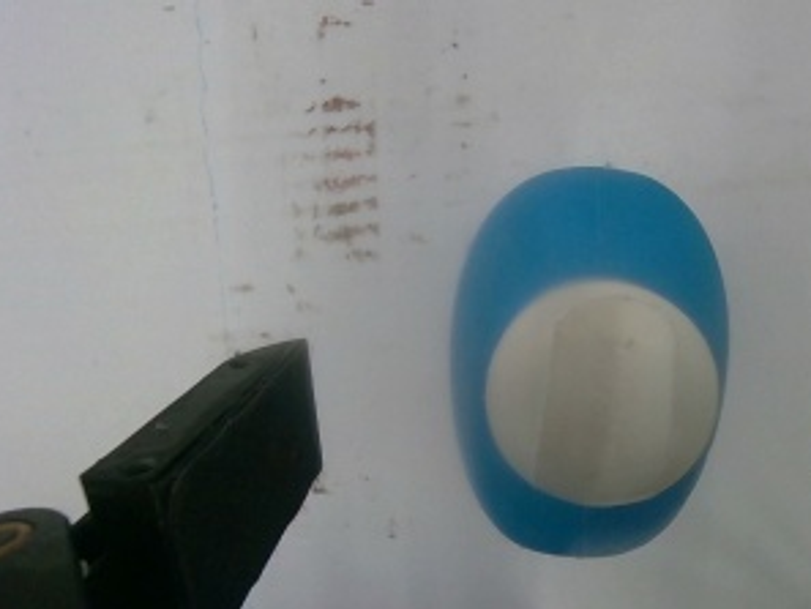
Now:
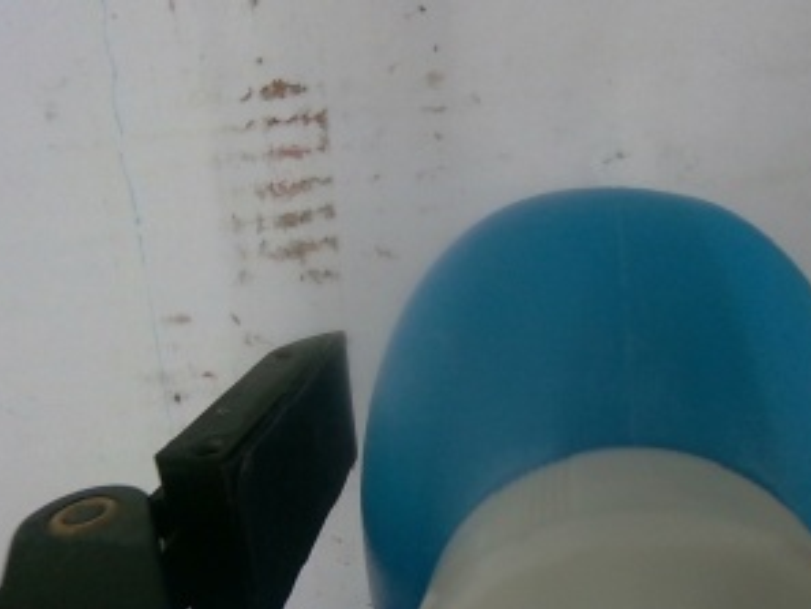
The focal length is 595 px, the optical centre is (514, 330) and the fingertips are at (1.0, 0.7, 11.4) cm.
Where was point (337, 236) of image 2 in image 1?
[378, 223]
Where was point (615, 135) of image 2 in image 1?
[605, 149]
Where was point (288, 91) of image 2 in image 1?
[344, 106]
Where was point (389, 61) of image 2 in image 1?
[427, 85]
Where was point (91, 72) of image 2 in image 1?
[185, 85]
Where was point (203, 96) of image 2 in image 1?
[275, 108]
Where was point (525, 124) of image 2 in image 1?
[534, 138]
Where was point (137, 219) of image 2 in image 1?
[214, 205]
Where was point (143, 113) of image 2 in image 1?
[225, 119]
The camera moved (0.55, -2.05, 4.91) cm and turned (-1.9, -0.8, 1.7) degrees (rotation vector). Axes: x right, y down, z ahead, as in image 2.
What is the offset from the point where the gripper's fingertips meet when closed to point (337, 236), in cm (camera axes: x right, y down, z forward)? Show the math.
Same point in image 1: (378, 223)
Lens distortion: small
Corrected for the turn = (378, 223) rotated by (1.9, 0.8, -1.7) degrees = (382, 207)
Disparity in x = 382 − 337 = 45 px
Pixels from centre = 382 − 514 = -132 px
Depth = (focal length × move right − pixels from centre × move ahead) / disparity = (595 × 0.55 − (-132) × 4.91) / 45 = (327.25 − (-648.12)) / 45 = 975.37 / 45 = 21.7 cm
Right of the camera = (x − centre x) × depth / focal length = (337 − 514) × 21.7 / 595 = -6.5 cm
Down from the camera = (y − centre y) × depth / focal length = (236 − 330) × 21.7 / 595 = -3.4 cm
From the fingertips = (right, down, depth) − fingertips = (-6.5, -3.4, 21.7) − (1.0, 0.7, 11.4) = (-7.5, -4.1, 10.3) cm
Between the fingers? no
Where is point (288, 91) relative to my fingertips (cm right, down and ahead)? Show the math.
Same point in image 1: (344, 106)
Lens distortion: small
Corrected for the turn = (344, 106) rotated by (1.9, 0.8, -1.7) degrees = (344, 89)
Disparity in x = 344 − 288 = 56 px
Pixels from centre = 344 − 514 = -170 px
Depth = (focal length × move right − pixels from centre × move ahead) / disparity = (595 × 0.55 − (-170) × 4.91) / 56 = (327.25 − (-834.7)) / 56 = 1161.95 / 56 = 20.7 cm
Right of the camera = (x − centre x) × depth / focal length = (288 − 514) × 20.7 / 595 = -7.9 cm
Down from the camera = (y − centre y) × depth / focal length = (91 − 330) × 20.7 / 595 = -8.3 cm
From the fingertips = (right, down, depth) − fingertips = (-7.9, -8.3, 20.7) − (1.0, 0.7, 11.4) = (-8.9, -9.0, 9.3) cm
Between the fingers? no
